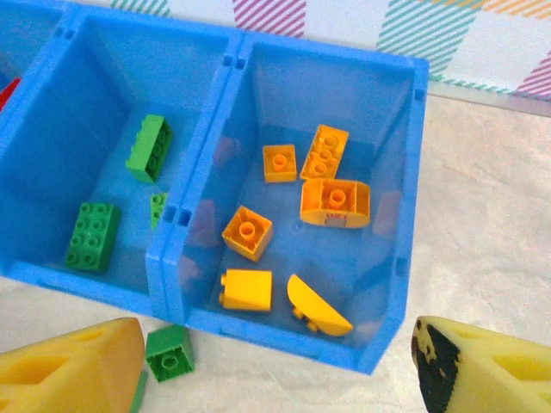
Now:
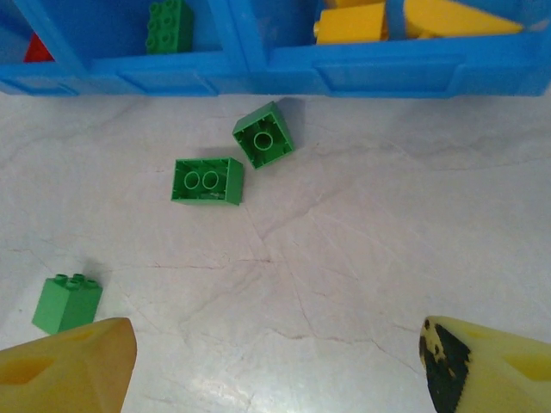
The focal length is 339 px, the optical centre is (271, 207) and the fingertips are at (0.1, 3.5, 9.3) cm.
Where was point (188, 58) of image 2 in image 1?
[115, 292]
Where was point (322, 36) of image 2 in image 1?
[227, 292]
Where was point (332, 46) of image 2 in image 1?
[235, 318]
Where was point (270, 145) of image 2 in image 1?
[175, 366]
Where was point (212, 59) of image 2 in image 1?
[137, 300]
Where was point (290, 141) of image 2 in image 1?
[192, 363]
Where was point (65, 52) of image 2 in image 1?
out of view
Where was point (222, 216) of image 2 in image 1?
out of view
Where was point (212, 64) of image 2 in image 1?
[137, 304]
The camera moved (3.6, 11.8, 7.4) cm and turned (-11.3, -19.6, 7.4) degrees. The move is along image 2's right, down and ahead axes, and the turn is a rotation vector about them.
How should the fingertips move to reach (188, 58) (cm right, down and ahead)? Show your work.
In image 1: (115, 292)
Lens distortion: small
Without the rotation = (115, 292) rotated by (11.3, 19.6, -7.4) degrees = (250, 229)
Parallax in y = 229 - 58 = 171 px
Pixels from centre = 229 - 207 = 22 px
Depth = (focal length · move down - pixels from centre · move ahead) / parallax = (339 · 11.8 - 22 · 7.4) / 171 = (4000.2 - 162.8) / 171 = 3837.4 / 171 = 22.4 cm
Right of the camera = (x - centre x) · depth / focal length = (188 - 271) · 22.4 / 339 = -5.5 cm
Down from the camera = (y - centre y) · depth / focal length = (58 - 207) · 22.4 / 339 = -9.8 cm
Offset = (right, down, depth) - fingertips = (-5.5, -9.8, 22.4) - (0.1, 3.5, 9.3) = (-5.6, -13.3, 13.1) cm
Is that point where the fingertips would close? no
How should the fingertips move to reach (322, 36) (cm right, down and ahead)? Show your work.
In image 1: (227, 292)
Lens distortion: small
Without the rotation = (227, 292) rotated by (11.3, 19.6, -7.4) degrees = (351, 221)
Parallax in y = 221 - 36 = 185 px
Pixels from centre = 221 - 207 = 14 px
Depth = (focal length · move down - pixels from centre · move ahead) / parallax = (339 · 11.8 - 14 · 7.4) / 185 = (4000.2 - 103.6) / 185 = 3896.6 / 185 = 21.1 cm
Right of the camera = (x - centre x) · depth / focal length = (322 - 271) · 21.1 / 339 = 3.2 cm
Down from the camera = (y - centre y) · depth / focal length = (36 - 207) · 21.1 / 339 = -10.6 cm
Offset = (right, down, depth) - fingertips = (3.2, -10.6, 21.1) - (0.1, 3.5, 9.3) = (3.1, -14.1, 11.8) cm
Is that point where the fingertips would close? no
